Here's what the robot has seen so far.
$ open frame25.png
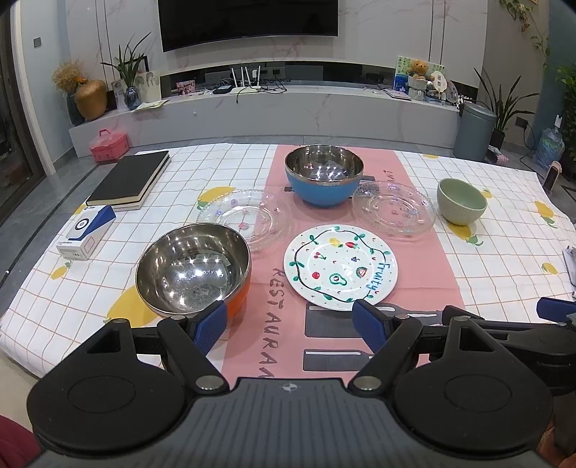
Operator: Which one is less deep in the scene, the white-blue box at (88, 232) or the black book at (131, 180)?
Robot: The white-blue box
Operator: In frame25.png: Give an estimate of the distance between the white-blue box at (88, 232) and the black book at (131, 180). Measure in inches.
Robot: About 6.6 inches
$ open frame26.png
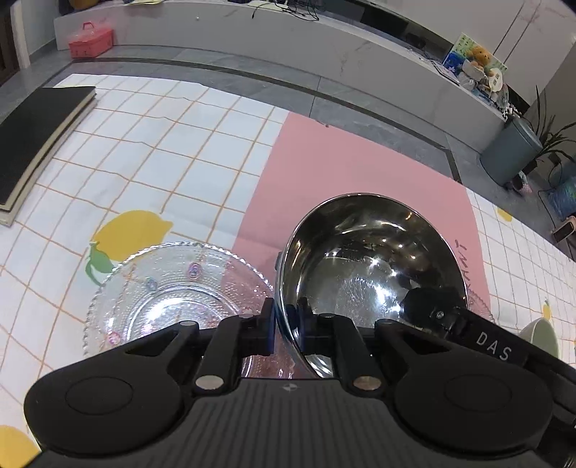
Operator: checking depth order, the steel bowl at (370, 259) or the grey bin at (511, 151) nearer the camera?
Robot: The steel bowl
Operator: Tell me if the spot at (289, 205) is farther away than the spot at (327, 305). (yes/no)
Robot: Yes
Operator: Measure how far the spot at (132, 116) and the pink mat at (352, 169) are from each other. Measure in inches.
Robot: About 10.9 inches
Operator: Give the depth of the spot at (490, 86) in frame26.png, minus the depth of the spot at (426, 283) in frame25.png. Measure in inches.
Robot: 28.1 inches
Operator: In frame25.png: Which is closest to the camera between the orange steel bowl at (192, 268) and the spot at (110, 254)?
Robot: The orange steel bowl at (192, 268)
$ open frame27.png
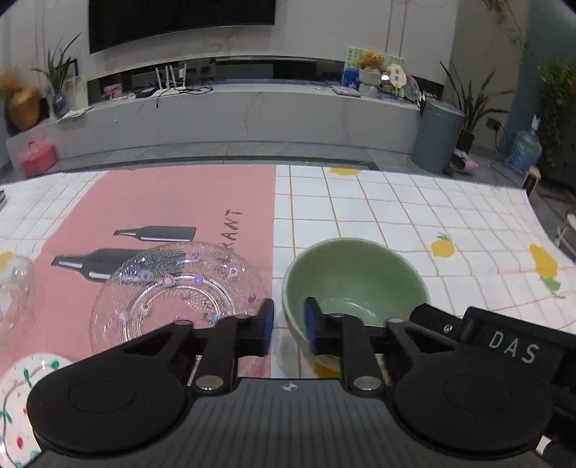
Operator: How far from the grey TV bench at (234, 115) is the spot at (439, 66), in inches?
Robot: About 53.7 inches
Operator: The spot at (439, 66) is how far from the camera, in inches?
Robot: About 50.6 inches
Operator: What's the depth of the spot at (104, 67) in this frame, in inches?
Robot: About 46.2 inches
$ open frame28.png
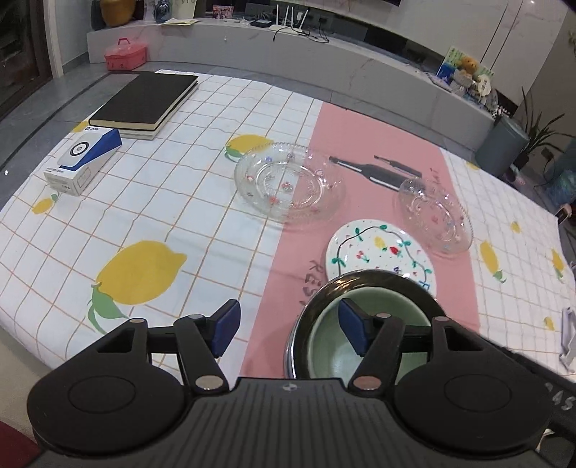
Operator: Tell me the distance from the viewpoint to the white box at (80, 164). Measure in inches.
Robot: About 10.4 inches
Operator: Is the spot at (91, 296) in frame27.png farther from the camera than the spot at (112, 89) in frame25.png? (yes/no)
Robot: No
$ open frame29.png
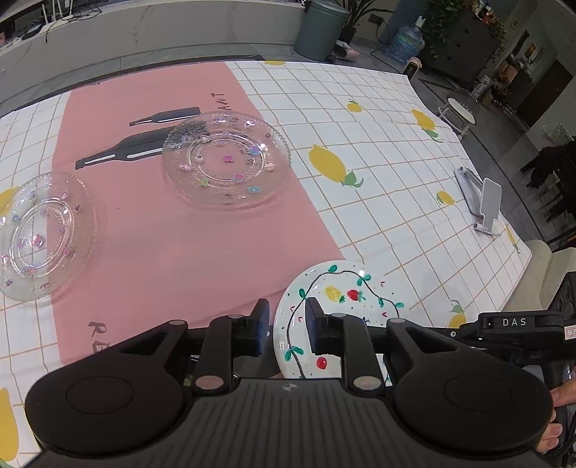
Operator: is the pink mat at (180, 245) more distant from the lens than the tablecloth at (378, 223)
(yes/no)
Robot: No
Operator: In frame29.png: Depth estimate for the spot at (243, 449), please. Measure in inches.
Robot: About 1.5 inches
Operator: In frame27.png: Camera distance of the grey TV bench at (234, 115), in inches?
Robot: About 51.8 inches
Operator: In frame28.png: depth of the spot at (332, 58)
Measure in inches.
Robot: About 49.8 inches
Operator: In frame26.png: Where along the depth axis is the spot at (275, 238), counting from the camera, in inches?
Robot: About 9.0 inches
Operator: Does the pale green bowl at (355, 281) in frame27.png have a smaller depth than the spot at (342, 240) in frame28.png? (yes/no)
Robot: Yes
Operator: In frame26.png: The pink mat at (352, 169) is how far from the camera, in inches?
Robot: About 11.7 inches
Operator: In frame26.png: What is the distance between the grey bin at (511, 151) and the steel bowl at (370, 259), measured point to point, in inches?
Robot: About 59.6 inches
